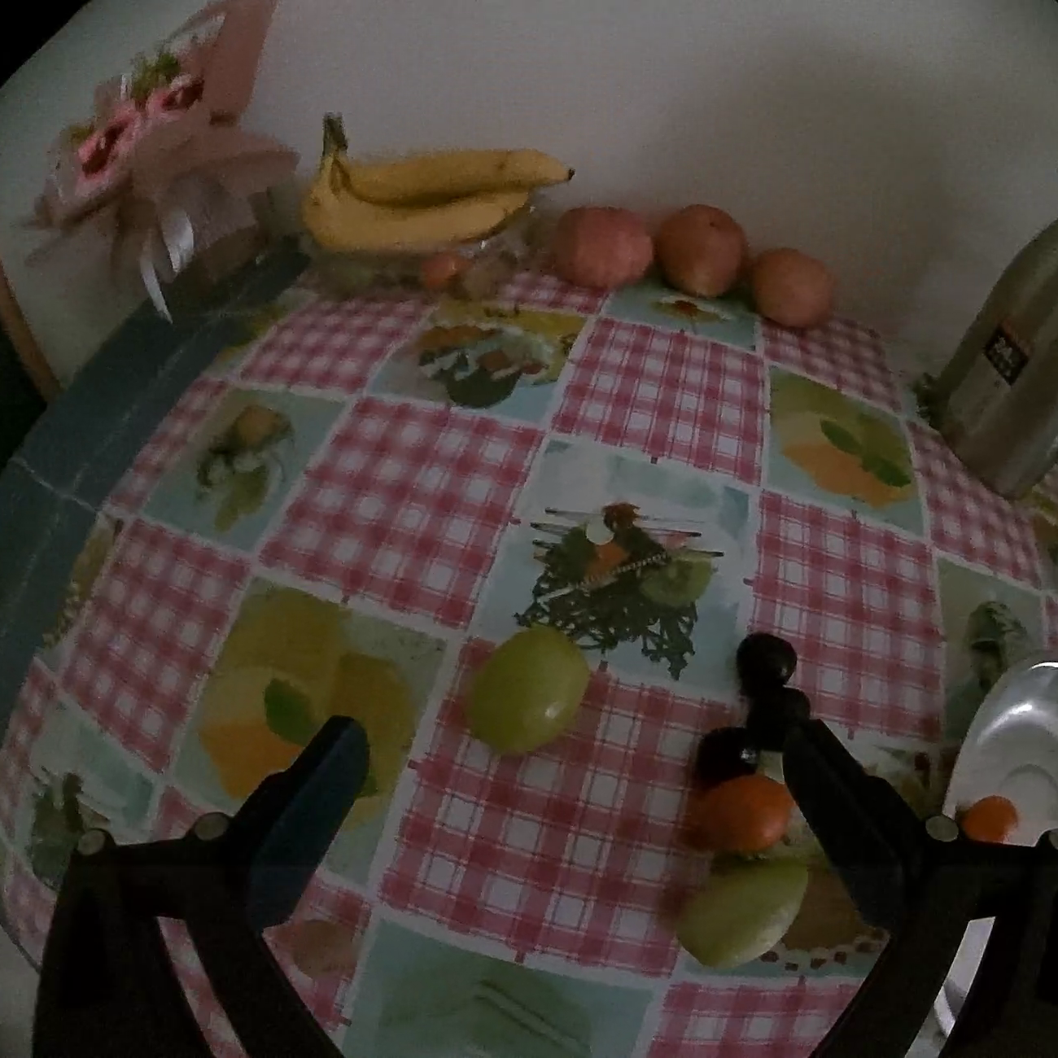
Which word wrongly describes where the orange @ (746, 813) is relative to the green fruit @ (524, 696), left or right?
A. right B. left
B. left
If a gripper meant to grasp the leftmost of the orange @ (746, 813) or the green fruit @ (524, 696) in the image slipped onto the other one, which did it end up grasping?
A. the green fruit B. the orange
B. the orange
